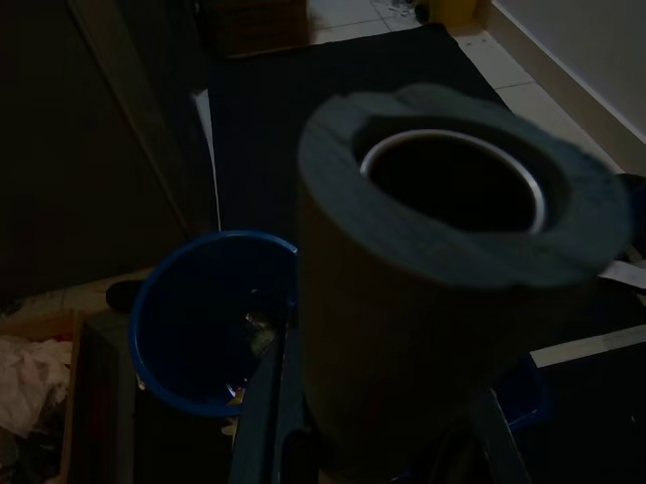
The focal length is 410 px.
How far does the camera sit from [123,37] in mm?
570

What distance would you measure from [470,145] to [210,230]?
897 mm

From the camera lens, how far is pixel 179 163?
74.8cm

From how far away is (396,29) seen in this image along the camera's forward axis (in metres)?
1.49

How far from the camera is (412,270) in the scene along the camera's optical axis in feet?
0.14

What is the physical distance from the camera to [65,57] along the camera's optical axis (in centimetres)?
55.1

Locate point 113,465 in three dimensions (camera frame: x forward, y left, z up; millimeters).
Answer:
(727, 375, -400)

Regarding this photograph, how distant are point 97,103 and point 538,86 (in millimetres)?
1227

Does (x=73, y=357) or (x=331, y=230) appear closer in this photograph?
(x=331, y=230)

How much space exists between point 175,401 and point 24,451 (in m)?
0.38

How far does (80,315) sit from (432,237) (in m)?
0.85

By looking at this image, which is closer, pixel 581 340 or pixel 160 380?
pixel 160 380

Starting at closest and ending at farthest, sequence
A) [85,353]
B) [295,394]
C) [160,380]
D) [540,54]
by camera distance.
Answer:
1. [295,394]
2. [160,380]
3. [85,353]
4. [540,54]

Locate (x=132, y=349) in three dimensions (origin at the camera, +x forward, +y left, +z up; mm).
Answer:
(568, 266, -150)

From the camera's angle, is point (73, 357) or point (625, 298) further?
point (625, 298)

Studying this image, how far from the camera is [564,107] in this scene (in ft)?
3.89

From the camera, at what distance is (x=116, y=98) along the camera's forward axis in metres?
0.61

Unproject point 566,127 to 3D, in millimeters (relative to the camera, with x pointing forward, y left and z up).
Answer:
(1151, -682, 320)

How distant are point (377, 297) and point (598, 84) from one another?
4.336 feet

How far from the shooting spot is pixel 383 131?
0.06 meters

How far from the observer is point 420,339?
0.163 ft

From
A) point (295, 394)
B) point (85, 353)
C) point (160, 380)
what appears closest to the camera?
point (295, 394)

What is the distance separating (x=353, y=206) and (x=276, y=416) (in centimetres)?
4.2
